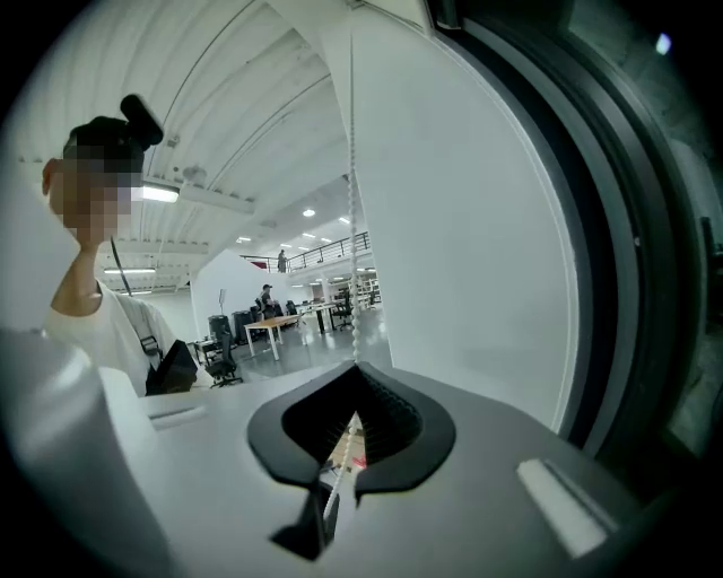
Give me the range from the camera to the surface at <412, 211>. Use inches. Roughly is fine.
approximately 7 inches

Tell me the distance from the viewpoint to the surface at <216, 243>. Use inches. Roughly is fine.
approximately 93 inches

Check whether the distance from the camera to the surface at <333, 165> exceeds 100 inches.
no

